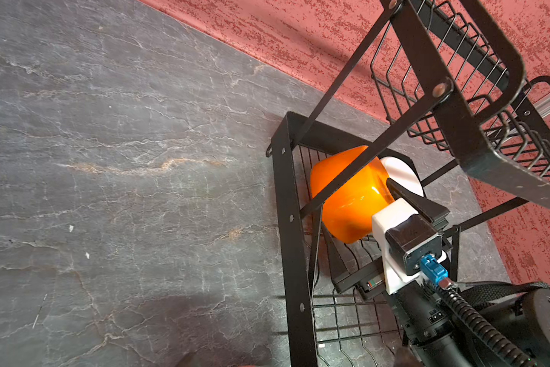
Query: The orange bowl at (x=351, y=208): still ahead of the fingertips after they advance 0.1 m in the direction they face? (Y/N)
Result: Y.
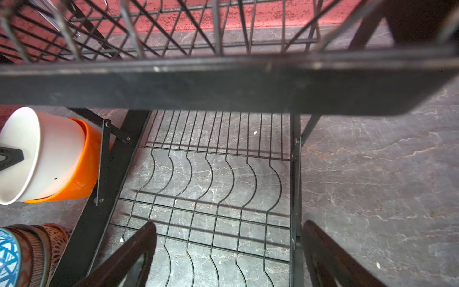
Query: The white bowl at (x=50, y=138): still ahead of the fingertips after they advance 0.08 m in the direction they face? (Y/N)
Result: Y.
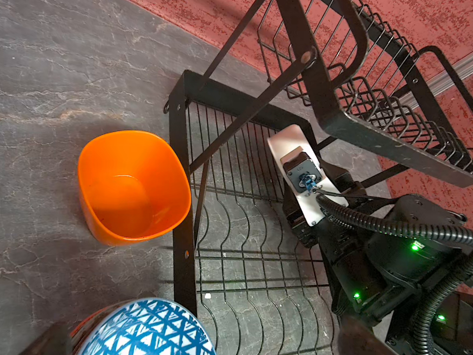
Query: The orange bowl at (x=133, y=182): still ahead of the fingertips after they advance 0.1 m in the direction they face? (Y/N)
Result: Y.
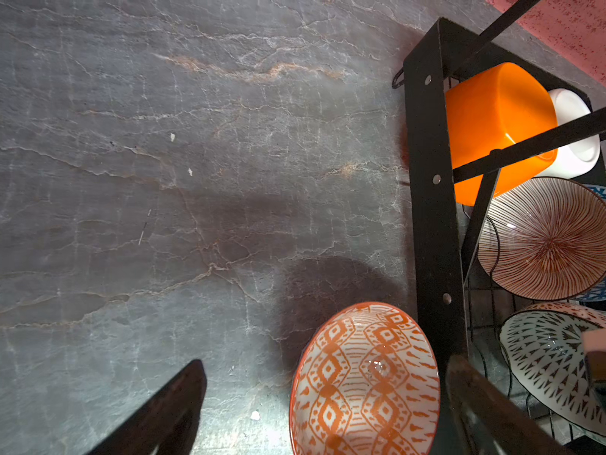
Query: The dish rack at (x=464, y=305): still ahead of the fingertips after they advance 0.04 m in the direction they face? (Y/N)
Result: Y.
